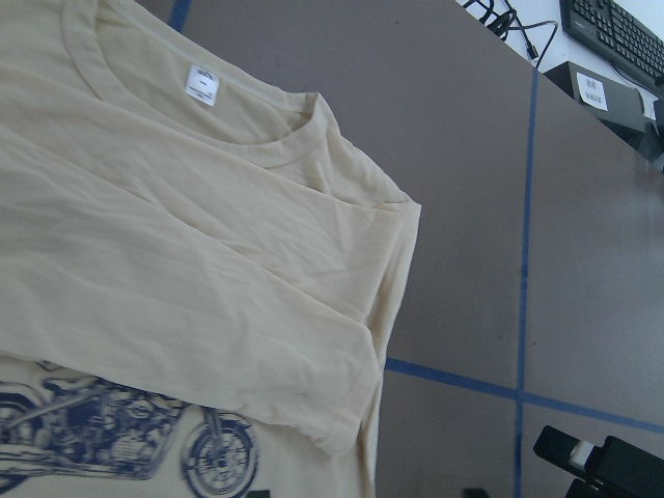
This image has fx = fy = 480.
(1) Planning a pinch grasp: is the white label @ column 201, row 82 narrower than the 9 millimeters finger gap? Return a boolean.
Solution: false
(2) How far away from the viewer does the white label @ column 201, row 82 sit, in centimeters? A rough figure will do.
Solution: Somewhere near 34 centimeters.
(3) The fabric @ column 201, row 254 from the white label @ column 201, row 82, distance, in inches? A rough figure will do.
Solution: Somewhere around 5 inches.
